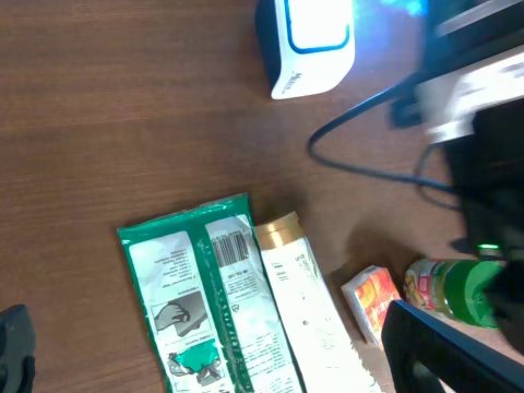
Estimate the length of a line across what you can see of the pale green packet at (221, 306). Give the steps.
Physical span: about 13.0 cm
Opposite edges: (147, 328), (270, 293)
Span in pixels = sqrt((270 - 147)^2 + (328 - 293)^2) = 128 px
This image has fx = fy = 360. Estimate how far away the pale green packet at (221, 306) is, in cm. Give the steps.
Depth = focal length * physical span / span in pixels = 360 * 13.0 / 128 = 36.6 cm
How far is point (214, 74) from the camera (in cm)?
41.6
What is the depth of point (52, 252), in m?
0.349
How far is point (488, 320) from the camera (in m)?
0.343
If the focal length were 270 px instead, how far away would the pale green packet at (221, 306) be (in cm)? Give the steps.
Depth = focal length * physical span / span in pixels = 270 * 13.0 / 128 = 27.4 cm
